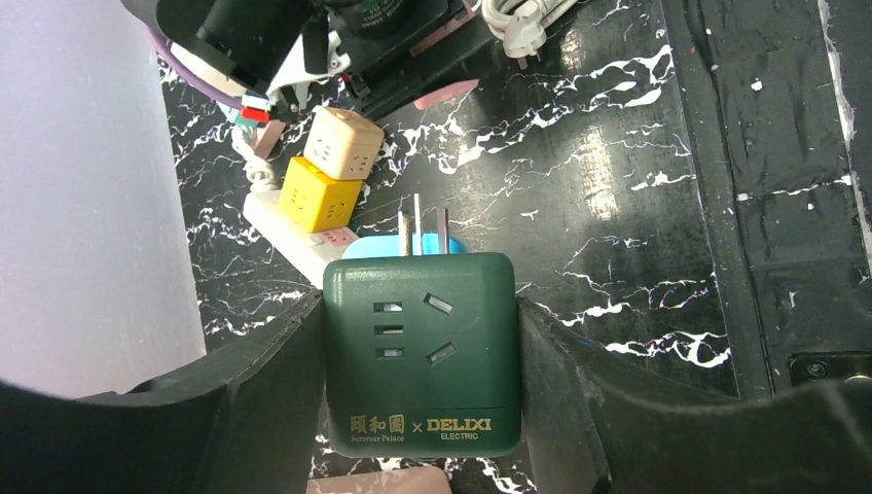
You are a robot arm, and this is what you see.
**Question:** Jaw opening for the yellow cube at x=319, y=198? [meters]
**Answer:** 0.08 meters.

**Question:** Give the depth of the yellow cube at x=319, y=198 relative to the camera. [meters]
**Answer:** 0.46 meters.

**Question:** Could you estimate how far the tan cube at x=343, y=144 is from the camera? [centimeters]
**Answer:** 44 centimeters.

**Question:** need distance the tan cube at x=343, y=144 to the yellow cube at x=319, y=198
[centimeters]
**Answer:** 6 centimeters.

